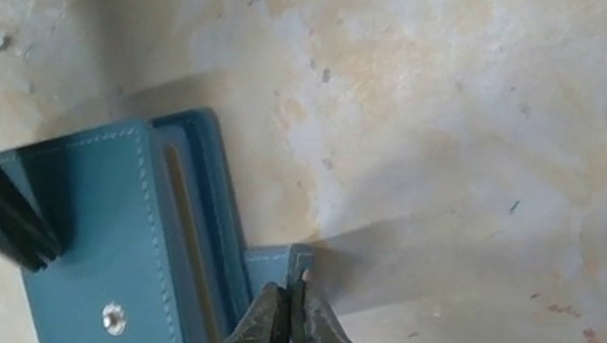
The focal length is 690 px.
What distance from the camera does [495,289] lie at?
0.525 ft

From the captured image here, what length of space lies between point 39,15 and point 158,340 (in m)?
0.110

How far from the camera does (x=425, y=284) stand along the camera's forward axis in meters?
0.169

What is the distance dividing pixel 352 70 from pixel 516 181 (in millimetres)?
47

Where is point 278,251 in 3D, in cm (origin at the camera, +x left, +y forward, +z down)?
(0.7, 18.8, 2.2)

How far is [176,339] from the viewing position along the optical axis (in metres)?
0.179

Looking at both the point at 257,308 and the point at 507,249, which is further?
the point at 507,249

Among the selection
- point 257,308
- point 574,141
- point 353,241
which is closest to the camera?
point 257,308

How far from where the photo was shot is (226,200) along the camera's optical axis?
19.1 cm

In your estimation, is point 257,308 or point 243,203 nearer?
point 257,308

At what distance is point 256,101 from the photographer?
7.25 inches

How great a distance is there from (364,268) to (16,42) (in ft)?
0.448

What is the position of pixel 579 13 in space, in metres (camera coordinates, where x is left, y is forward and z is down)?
(-0.056, 0.142, -0.032)

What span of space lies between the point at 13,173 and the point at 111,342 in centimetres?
5.6

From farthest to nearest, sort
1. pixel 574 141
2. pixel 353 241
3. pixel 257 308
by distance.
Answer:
pixel 353 241, pixel 574 141, pixel 257 308

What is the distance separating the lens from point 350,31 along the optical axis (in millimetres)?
167

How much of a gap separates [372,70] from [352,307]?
0.201 feet

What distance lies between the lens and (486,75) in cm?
15.3

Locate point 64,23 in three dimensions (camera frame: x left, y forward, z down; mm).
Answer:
(73, 213, -45)

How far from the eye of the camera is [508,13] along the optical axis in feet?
0.488

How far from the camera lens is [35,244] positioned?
0.605 ft

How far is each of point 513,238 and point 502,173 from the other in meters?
0.015

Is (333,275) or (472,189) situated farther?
(333,275)
